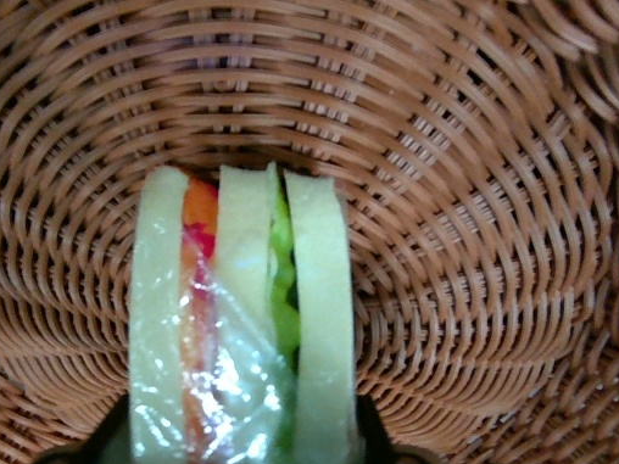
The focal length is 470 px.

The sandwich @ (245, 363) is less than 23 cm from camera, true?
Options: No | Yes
Yes
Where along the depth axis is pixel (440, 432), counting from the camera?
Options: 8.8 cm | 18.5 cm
18.5 cm
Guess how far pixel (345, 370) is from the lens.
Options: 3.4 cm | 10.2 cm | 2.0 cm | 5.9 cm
10.2 cm
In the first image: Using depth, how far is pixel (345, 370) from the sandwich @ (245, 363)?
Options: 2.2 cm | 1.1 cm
2.2 cm
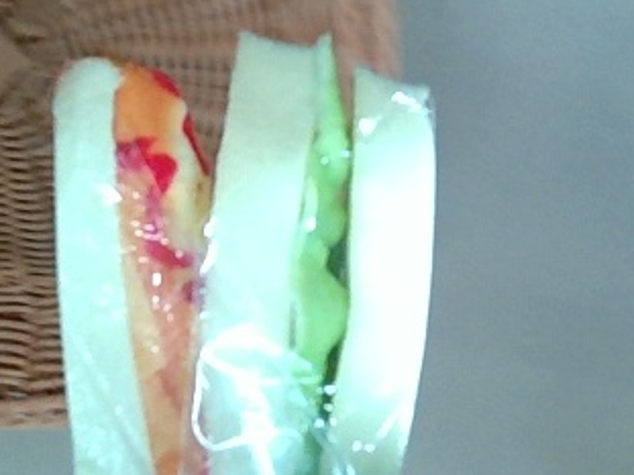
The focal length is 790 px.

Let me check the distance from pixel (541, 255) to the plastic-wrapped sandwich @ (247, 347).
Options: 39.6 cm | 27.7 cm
27.7 cm
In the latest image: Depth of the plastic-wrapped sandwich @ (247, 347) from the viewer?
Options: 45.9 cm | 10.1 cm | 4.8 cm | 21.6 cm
10.1 cm
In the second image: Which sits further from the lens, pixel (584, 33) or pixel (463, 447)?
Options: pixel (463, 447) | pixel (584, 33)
pixel (463, 447)
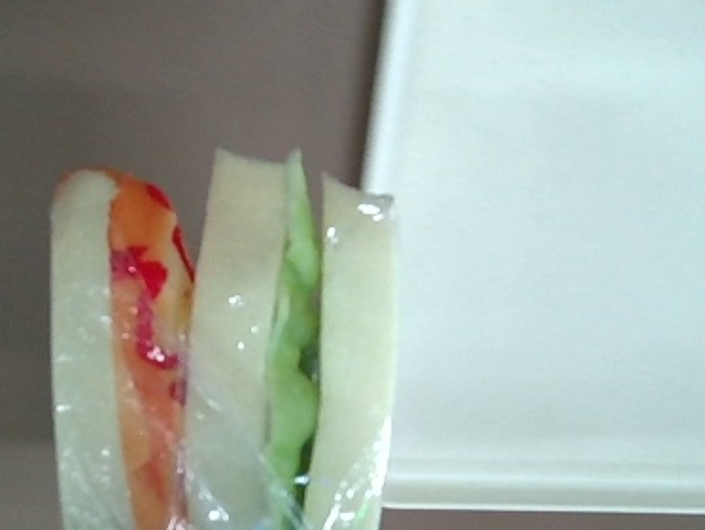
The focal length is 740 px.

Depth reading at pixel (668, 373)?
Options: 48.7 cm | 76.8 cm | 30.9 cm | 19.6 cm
30.9 cm
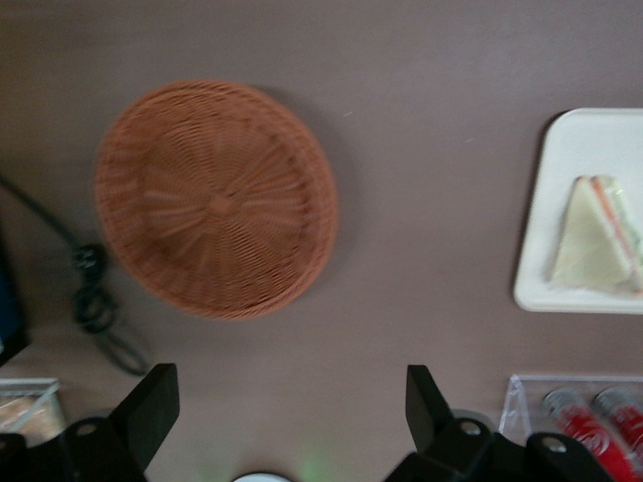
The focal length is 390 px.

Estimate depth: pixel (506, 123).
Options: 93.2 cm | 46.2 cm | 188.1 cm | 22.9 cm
46.2 cm
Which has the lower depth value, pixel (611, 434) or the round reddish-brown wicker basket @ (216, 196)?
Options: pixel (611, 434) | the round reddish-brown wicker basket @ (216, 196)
the round reddish-brown wicker basket @ (216, 196)
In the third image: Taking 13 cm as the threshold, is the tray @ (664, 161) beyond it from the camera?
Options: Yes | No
Yes
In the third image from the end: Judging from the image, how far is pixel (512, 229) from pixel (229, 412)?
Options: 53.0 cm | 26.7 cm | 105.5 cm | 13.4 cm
26.7 cm
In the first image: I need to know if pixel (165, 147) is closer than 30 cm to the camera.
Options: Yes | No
Yes
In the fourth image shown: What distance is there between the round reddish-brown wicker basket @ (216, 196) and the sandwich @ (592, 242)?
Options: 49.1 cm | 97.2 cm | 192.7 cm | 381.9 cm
49.1 cm
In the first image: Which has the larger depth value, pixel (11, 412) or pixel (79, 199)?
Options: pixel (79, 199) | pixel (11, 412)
pixel (11, 412)
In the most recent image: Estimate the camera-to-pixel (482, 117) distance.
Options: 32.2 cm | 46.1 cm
46.1 cm
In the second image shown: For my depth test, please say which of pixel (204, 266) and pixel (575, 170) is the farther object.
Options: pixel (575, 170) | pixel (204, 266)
pixel (575, 170)
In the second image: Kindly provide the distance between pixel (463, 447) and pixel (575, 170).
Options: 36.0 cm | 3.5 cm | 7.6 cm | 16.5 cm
16.5 cm
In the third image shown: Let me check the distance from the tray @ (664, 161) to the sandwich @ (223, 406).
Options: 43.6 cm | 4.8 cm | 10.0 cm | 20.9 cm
20.9 cm
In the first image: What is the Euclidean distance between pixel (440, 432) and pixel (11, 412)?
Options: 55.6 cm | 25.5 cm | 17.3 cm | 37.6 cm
17.3 cm
